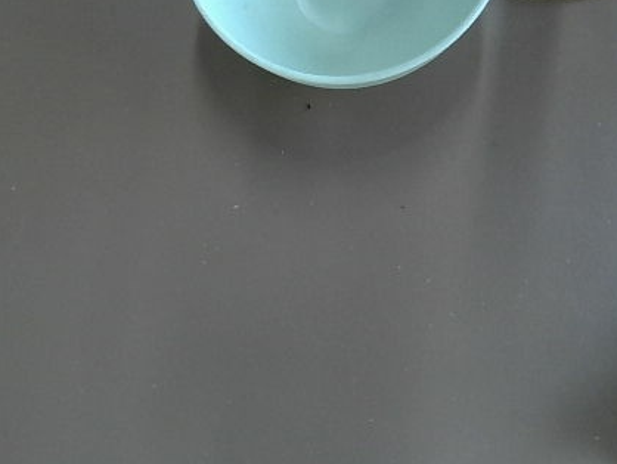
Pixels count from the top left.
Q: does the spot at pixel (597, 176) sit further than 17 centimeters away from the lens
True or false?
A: True
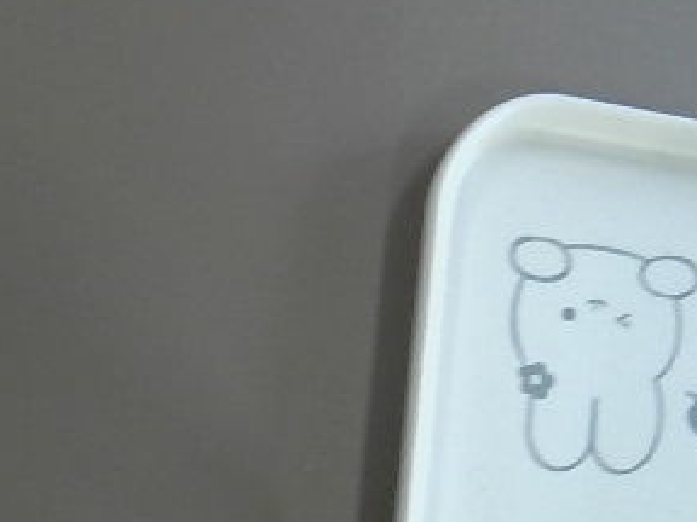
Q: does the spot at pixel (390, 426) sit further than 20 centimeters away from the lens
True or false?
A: True
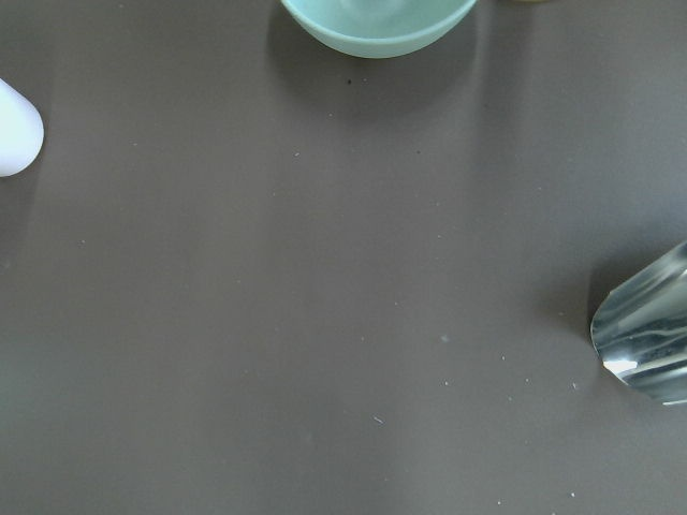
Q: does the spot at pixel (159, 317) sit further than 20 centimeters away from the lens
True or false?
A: True
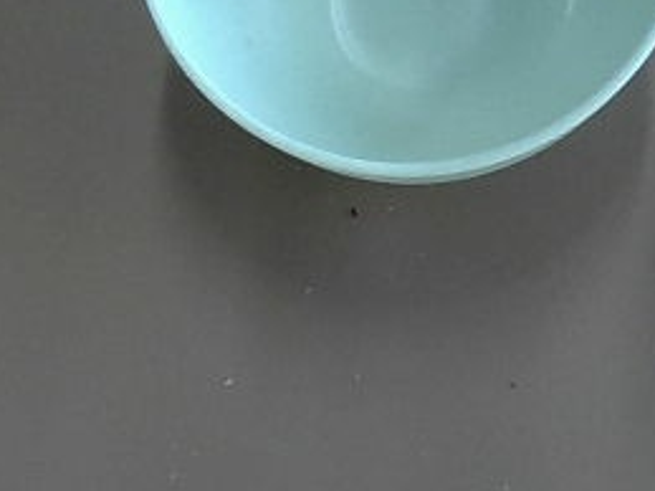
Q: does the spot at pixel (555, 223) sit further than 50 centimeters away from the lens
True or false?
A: False
